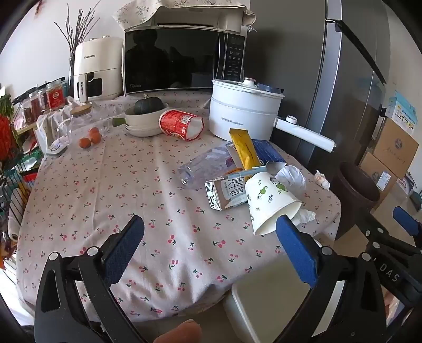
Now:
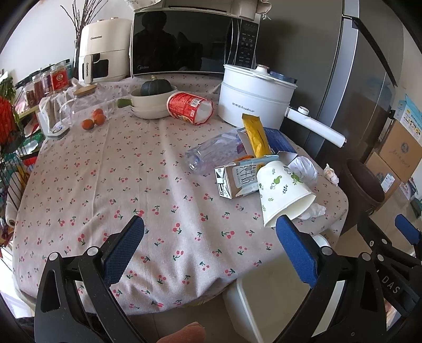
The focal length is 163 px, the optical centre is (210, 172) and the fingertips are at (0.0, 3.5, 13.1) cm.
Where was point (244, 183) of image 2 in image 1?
[233, 195]
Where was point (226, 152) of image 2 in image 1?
[217, 166]
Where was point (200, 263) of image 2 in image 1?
[193, 271]
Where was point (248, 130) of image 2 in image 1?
[236, 144]
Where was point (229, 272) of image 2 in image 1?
[221, 278]
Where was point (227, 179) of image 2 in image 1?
[216, 192]
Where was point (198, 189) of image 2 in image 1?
[190, 203]
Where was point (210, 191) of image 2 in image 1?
[202, 204]
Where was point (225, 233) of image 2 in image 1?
[217, 242]
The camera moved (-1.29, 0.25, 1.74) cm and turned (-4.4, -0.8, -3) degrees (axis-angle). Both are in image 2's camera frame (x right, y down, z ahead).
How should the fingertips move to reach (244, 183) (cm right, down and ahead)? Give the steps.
Match in image 1: (233, 195)
Lens distortion: small
Corrected for the turn = (233, 195) rotated by (4.4, 0.8, 3) degrees = (234, 184)
Disparity in x = 234 − 244 = -10 px
Pixels from centre = 234 − 210 = 24 px
Depth = (focal length × move right − pixels from centre × move ahead) / disparity = (163 × (-1.29) − 24 × 1.74) / (-10) = (-210.27 − 41.76) / (-10) = -252.03 / (-10) = 25.2 cm
Right of the camera = (x − centre x) × depth / focal length = (244 − 210) × 25.2 / 163 = 5.3 cm
Down from the camera = (y − centre y) × depth / focal length = (183 − 172) × 25.2 / 163 = 1.7 cm
From the fingertips = (right, down, depth) − fingertips = (5.3, 1.7, 25.2) − (0.0, 3.5, 13.1) = (5.3, -1.8, 12.1) cm
Would the fingertips close on that exact spot? no
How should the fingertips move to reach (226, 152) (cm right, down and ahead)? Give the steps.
Match in image 1: (217, 166)
Lens distortion: small
Corrected for the turn = (217, 166) rotated by (4.4, 0.8, 3) degrees = (220, 154)
Disparity in x = 220 − 226 = -6 px, too small to triangulate
Estimated depth ≈ 30.6 cm
Right of the camera = (x − centre x) × depth / focal length = (226 − 210) × 30.6 / 163 = 3.0 cm
Down from the camera = (y − centre y) × depth / focal length = (152 − 172) × 30.6 / 163 = -3.8 cm
From the fingertips = (right, down, depth) − fingertips = (3.0, -3.8, 30.6) − (0.0, 3.5, 13.1) = (3.0, -7.3, 17.5) cm
Would the fingertips close on that exact spot? no
